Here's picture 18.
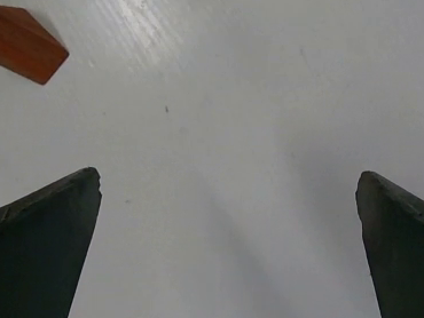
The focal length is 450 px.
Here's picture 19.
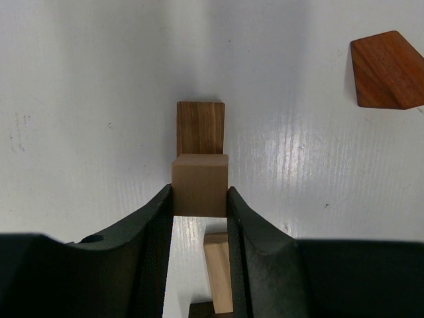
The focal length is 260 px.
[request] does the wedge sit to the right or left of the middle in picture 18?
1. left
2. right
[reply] 1.
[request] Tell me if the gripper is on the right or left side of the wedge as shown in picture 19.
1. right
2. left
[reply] 2.
